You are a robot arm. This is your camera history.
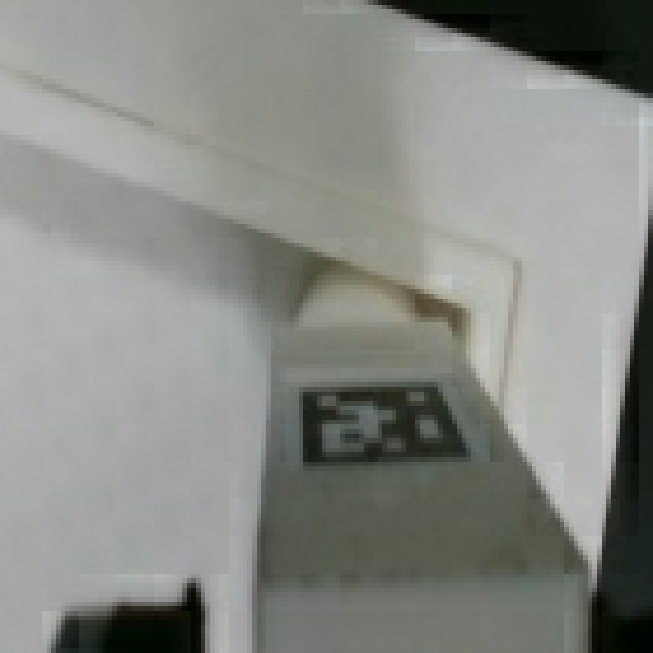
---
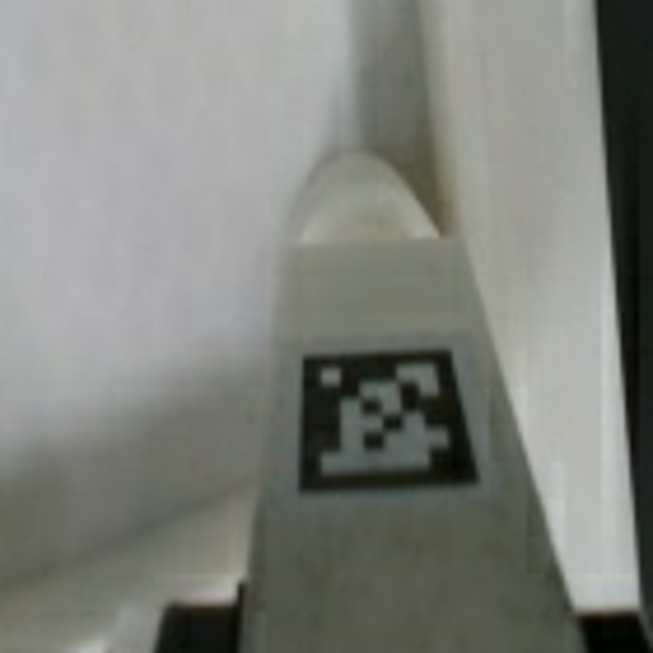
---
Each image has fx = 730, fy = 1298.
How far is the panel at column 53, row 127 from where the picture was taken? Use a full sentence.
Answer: The estimated depth of the panel at column 53, row 127 from the camera is 15.3 cm.
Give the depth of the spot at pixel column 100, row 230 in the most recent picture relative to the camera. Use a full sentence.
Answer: The spot at pixel column 100, row 230 in the most recent picture sits 15.6 cm from the camera.
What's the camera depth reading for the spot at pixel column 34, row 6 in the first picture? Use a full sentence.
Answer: The spot at pixel column 34, row 6 in the first picture lies at roughly 13.5 cm from the camera.
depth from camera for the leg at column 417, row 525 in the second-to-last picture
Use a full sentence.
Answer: The estimated depth of the leg at column 417, row 525 in the second-to-last picture from the camera is 7.4 cm.
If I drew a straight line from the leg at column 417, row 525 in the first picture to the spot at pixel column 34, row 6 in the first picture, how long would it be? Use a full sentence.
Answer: The Euclidean distance from the leg at column 417, row 525 in the first picture to the spot at pixel column 34, row 6 in the first picture measures 9.8 cm.
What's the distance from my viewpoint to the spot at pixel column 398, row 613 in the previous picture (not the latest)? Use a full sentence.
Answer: The spot at pixel column 398, row 613 in the previous picture (not the latest) appears at a camera distance of 6.6 cm.
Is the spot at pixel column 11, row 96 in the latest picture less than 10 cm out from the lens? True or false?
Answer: False.
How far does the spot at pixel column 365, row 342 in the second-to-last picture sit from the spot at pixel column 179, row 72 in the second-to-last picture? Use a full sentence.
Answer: The distance of the spot at pixel column 179, row 72 in the second-to-last picture from the spot at pixel column 365, row 342 in the second-to-last picture is about 4.4 cm.
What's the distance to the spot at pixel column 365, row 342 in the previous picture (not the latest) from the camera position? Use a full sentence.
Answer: From where the picture was taken, the spot at pixel column 365, row 342 in the previous picture (not the latest) is about 12.5 cm away.
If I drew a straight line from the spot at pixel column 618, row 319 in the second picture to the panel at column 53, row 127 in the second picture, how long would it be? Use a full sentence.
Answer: The estimated distance from the panel at column 53, row 127 in the second picture to the spot at pixel column 618, row 319 in the second picture is 12.5 cm.
